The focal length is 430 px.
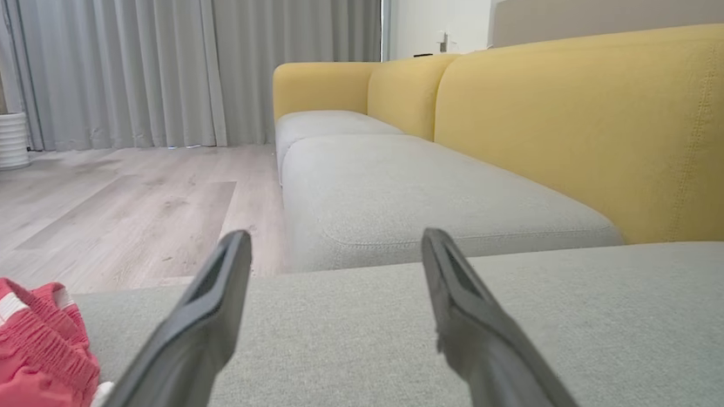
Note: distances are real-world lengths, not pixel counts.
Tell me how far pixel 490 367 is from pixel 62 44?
13.398 feet

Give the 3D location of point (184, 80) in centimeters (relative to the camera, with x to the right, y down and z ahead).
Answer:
(-145.3, -100.6, 339.8)

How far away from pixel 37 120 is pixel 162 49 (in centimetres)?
116.3

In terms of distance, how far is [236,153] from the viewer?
321.2 centimetres

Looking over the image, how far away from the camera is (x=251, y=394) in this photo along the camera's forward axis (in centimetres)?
28.0

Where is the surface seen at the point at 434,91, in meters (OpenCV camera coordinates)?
(0.293, -0.457, 1.776)

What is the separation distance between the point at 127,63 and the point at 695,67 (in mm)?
3623

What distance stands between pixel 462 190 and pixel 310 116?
1665 mm

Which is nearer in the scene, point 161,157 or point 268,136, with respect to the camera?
point 161,157

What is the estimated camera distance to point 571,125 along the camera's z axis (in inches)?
38.17

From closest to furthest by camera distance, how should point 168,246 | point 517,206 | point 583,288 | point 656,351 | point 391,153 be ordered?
point 656,351
point 583,288
point 517,206
point 391,153
point 168,246

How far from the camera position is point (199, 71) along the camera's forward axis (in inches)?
134.28

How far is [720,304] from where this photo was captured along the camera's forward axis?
0.410 m

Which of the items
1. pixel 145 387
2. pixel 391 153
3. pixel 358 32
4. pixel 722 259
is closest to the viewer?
pixel 145 387

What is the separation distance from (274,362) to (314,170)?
0.844m

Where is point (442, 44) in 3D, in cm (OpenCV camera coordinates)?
(44.1, -88.7, 241.0)

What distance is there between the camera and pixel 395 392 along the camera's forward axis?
0.284 metres

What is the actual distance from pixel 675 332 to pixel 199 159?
2.971 metres

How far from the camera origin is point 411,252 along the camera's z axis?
68.3 cm

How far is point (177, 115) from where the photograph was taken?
3.456m

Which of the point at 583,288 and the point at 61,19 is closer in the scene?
the point at 583,288

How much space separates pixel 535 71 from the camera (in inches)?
43.90

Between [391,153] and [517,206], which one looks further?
[391,153]
